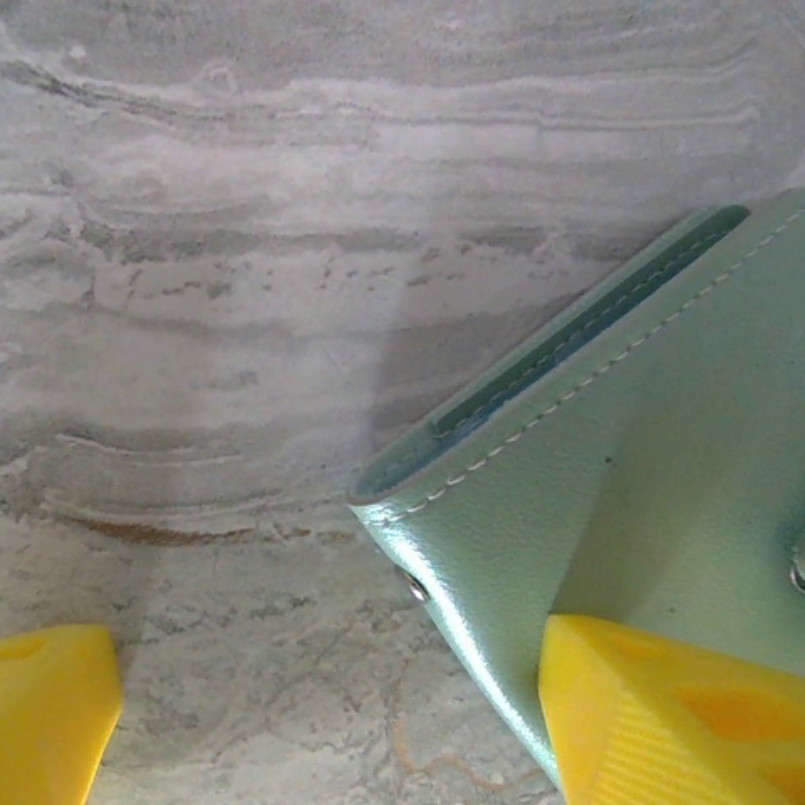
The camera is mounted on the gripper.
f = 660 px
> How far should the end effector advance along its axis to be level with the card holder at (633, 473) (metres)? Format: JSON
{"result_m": 0.007}
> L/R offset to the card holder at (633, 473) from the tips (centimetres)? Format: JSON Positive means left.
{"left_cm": -4.2}
